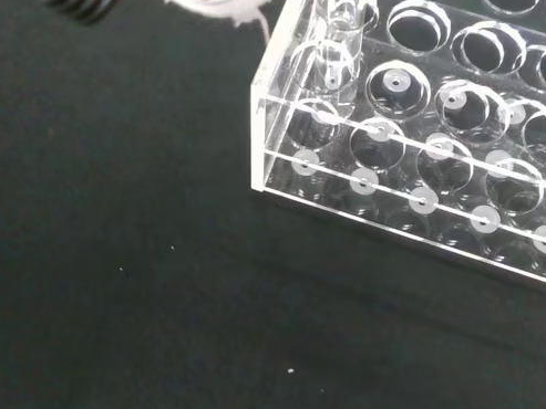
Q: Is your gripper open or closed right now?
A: I can't tell, because my gripper's jaws aren't clearly visible in this view.
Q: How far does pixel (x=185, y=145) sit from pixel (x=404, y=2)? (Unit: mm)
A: ~122 millimetres.
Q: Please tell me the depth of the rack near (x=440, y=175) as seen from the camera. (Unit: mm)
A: ~285 millimetres.
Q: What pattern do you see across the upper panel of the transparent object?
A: It has rows of evenly spaced round holes.
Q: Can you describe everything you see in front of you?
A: A clear plastic rack with rows of round holes sits on a dark surface, running off the right side of the view. Part of a white object and a dark ribbed object show at the top edge. The rest of the surface is mostly empty, with a few small pale specks.
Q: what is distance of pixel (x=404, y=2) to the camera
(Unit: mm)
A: ~312 millimetres.
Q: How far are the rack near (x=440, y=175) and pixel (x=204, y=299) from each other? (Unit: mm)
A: ~111 millimetres.
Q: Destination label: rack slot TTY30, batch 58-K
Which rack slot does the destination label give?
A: Slot TTY30
